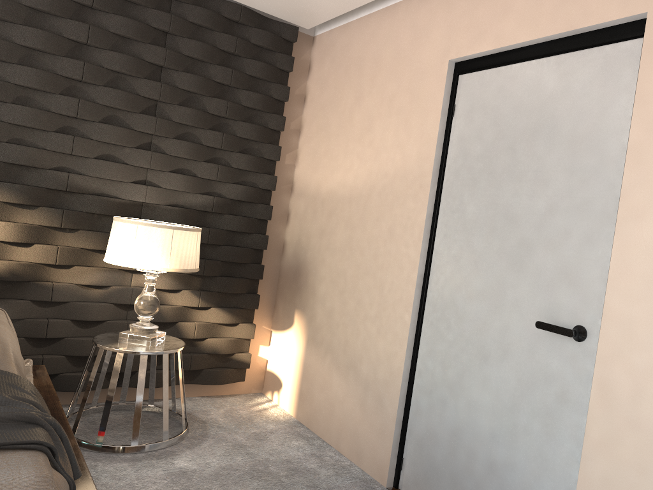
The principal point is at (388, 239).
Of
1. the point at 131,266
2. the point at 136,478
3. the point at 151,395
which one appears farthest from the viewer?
the point at 151,395

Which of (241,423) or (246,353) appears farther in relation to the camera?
(246,353)

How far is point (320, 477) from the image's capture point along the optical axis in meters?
2.73

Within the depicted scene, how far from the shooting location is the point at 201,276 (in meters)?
3.52

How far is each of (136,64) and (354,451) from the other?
8.01 ft

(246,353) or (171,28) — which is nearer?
(171,28)

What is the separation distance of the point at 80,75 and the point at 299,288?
1.73 metres

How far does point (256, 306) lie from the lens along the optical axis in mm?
3724

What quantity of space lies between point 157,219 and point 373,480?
1.91m

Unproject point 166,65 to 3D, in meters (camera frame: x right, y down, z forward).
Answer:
(-1.28, -1.00, 3.24)

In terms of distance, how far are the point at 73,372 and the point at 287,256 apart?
1421mm

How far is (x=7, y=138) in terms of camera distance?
9.31 feet

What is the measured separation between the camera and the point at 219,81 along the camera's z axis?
3.45 m

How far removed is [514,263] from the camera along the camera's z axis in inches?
91.0

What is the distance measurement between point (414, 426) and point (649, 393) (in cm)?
123

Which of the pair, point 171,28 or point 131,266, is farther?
point 171,28

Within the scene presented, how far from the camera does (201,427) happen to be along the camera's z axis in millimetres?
3138

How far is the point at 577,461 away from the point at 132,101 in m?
2.87

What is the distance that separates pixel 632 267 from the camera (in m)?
1.85

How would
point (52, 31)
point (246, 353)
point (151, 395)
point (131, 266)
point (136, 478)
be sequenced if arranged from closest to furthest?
point (136, 478) → point (131, 266) → point (52, 31) → point (151, 395) → point (246, 353)

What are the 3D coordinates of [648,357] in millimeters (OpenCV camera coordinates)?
(821, 372, 1768)

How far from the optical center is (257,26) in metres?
3.58

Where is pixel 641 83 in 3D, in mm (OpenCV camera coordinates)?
(855, -527, 1895)
